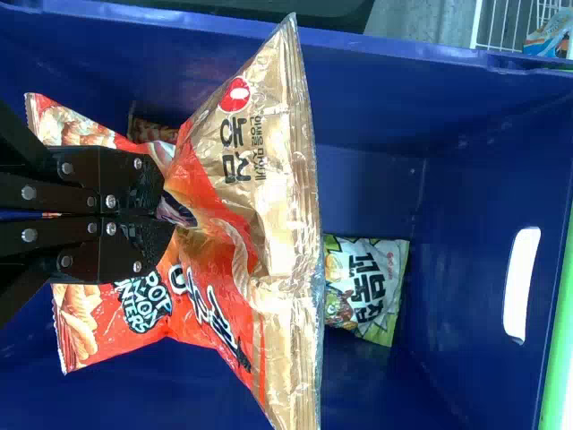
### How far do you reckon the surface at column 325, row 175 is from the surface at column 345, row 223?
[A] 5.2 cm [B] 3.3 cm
[A]

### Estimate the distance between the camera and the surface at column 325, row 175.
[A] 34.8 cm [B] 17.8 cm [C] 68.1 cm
[A]

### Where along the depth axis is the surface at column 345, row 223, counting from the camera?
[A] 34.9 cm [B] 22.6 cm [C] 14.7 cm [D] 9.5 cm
[A]

